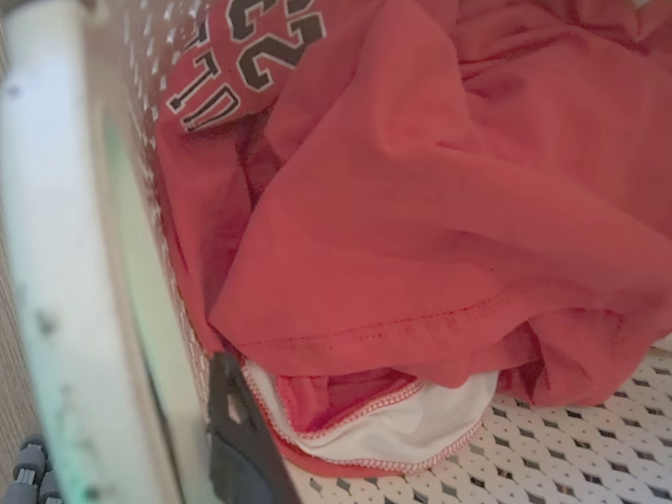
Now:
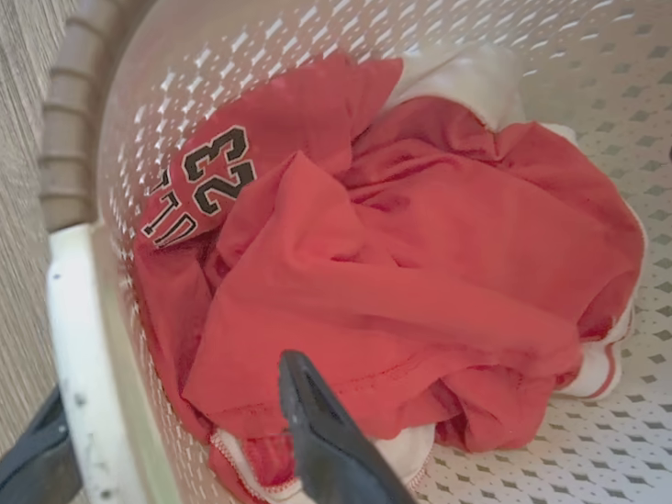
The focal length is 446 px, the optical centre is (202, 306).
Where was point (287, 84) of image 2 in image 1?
out of view
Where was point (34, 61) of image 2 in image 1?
out of view
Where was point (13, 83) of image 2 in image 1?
out of view
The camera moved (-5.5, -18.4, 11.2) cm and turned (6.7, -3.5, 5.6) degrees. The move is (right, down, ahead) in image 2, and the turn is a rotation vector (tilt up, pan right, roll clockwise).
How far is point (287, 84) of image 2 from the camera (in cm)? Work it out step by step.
Same point in image 1: out of view, so can't triangulate
Depth ≈ 18.3 cm
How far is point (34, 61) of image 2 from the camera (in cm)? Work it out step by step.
Same point in image 1: out of view, so can't triangulate
Depth ≈ 25.7 cm
